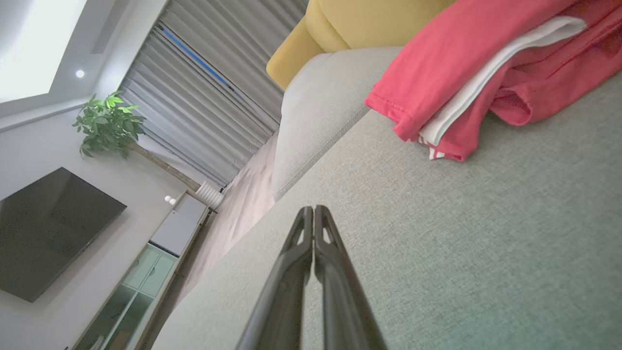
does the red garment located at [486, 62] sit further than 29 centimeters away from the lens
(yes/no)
No
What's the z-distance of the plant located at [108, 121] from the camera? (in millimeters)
2683 millimeters
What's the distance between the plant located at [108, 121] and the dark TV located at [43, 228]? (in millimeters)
1359 millimeters
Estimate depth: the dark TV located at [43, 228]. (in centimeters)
181.0 centimeters
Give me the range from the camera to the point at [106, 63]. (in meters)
3.219 meters
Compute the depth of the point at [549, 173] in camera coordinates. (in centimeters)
13.9 centimeters
